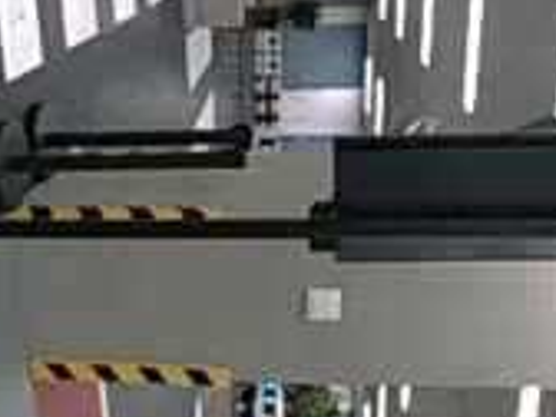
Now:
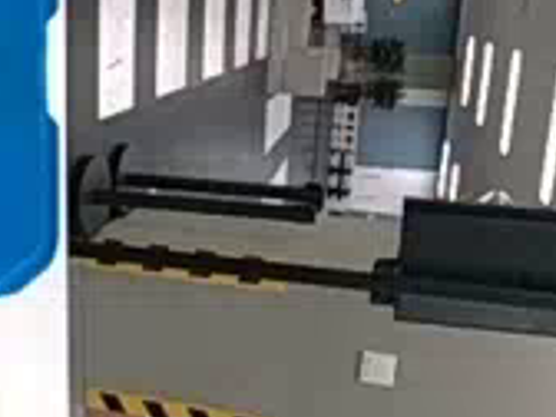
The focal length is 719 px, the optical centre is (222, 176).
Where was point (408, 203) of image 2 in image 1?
[338, 141]
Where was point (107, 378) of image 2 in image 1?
[51, 348]
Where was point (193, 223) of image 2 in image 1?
[120, 179]
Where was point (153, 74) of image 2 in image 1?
[61, 25]
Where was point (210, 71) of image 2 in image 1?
[122, 12]
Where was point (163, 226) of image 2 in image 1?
[90, 186]
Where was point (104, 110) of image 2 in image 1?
[11, 71]
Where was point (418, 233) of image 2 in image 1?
[351, 173]
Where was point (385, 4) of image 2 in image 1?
out of view
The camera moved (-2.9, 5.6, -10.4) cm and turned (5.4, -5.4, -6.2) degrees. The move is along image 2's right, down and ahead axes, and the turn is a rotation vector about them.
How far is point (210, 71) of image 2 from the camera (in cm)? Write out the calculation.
In image 1: (122, 12)
Lens distortion: small
Without the rotation = (122, 12) rotated by (-5.4, 5.4, 6.2) degrees = (206, 77)
Parallax in y = 77 - 71 = 6 px, too small to triangulate
Depth by eye ~ 462.0 cm
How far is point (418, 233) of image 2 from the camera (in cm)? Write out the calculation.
In image 1: (351, 173)
Lens distortion: small
Without the rotation = (351, 173) rotated by (-5.4, 5.4, 6.2) degrees = (419, 260)
Parallax in y = 260 - 233 = 27 px
Pixels from centre = 260 - 176 = 84 px
Depth = (focal length * move down - pixels from centre * move ahead) / parallax = (719 * 5.6 - 84 * (-10.4)) / 27 = (4026.4 - (-873.6)) / 27 = 4900 / 27 = 181.5 cm
